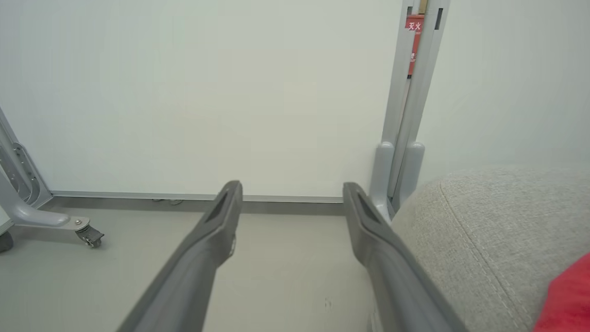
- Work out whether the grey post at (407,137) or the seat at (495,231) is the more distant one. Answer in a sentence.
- Ranking the grey post at (407,137) and the seat at (495,231) by depth, the farther comes out as the grey post.
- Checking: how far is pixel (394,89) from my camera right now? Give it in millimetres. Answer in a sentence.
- Measured from the camera, pixel (394,89) is 526 mm away.
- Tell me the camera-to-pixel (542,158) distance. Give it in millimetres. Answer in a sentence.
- The camera is separated from pixel (542,158) by 578 mm.
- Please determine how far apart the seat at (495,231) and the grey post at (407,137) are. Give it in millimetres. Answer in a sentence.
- A straight line from the seat at (495,231) to the grey post at (407,137) would be 399 mm long.
